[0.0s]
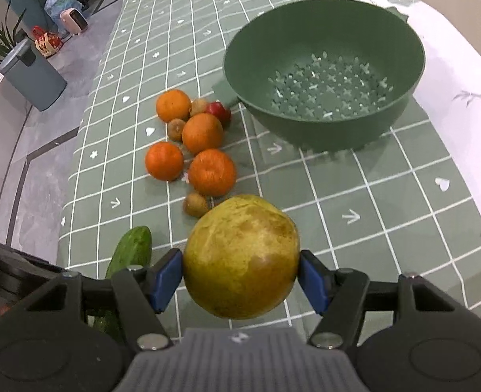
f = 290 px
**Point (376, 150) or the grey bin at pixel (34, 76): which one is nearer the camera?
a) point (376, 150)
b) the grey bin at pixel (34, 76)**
a

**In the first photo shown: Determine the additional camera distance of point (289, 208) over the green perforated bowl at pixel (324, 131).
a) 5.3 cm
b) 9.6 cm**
a

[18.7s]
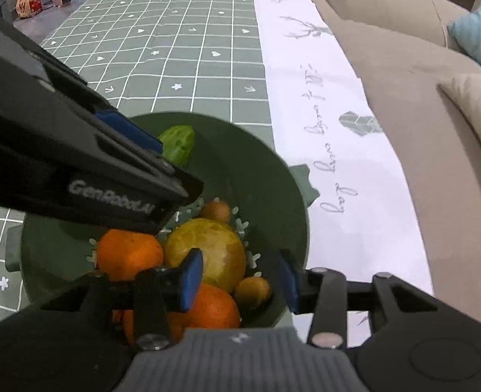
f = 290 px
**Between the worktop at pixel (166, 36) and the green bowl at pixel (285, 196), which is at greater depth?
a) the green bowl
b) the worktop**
b

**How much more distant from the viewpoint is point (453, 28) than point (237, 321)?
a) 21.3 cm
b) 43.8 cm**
b

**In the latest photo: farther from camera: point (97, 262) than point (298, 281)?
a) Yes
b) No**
a

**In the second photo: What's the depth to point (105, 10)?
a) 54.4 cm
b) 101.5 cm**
a

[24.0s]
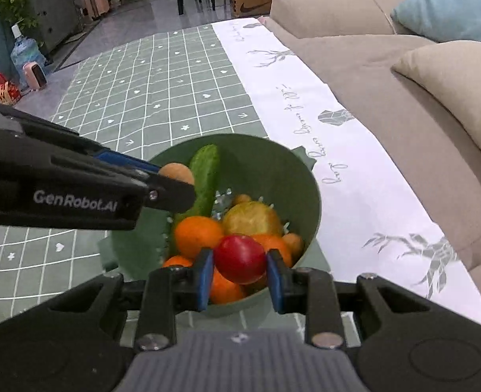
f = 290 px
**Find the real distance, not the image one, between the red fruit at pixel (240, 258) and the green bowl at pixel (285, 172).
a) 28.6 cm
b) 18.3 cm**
b

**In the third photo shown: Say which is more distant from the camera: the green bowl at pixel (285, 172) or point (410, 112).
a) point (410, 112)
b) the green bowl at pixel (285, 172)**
a

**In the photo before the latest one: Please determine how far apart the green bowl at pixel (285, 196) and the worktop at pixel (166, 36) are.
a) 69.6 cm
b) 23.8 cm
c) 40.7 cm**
c

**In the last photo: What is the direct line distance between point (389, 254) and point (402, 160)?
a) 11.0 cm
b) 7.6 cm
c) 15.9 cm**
c

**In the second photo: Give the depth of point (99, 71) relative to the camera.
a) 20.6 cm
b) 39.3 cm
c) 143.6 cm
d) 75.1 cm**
b

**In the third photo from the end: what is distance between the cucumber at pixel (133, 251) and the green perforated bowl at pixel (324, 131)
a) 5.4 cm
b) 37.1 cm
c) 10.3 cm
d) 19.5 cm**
d

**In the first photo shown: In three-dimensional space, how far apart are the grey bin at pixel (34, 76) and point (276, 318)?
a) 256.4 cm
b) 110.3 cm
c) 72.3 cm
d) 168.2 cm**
d

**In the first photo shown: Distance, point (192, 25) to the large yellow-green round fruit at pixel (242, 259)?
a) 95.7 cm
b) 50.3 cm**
b

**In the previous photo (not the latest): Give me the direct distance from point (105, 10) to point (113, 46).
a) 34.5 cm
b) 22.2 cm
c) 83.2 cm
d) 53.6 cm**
b

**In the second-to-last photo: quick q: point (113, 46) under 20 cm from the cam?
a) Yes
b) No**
b

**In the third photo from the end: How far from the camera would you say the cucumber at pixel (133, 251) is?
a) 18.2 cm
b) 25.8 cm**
b

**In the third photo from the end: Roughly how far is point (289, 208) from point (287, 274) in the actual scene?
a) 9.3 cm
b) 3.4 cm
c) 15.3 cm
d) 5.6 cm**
c

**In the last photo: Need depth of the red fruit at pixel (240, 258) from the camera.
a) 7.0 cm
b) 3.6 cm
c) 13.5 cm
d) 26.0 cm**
c

